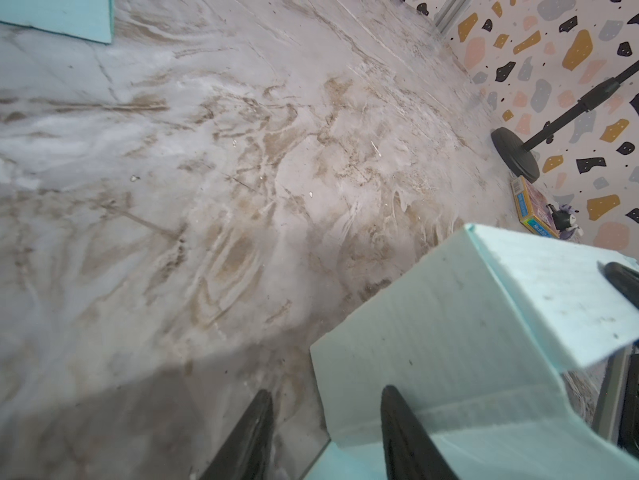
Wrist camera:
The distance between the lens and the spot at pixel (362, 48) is 36.7cm.
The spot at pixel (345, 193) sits 21.4cm from the camera.
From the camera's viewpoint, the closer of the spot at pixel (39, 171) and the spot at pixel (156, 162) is the spot at pixel (39, 171).
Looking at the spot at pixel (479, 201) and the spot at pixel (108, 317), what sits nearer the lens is the spot at pixel (108, 317).
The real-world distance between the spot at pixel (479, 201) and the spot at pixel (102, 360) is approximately 38.4cm.
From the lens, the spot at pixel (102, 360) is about 10.1cm away.
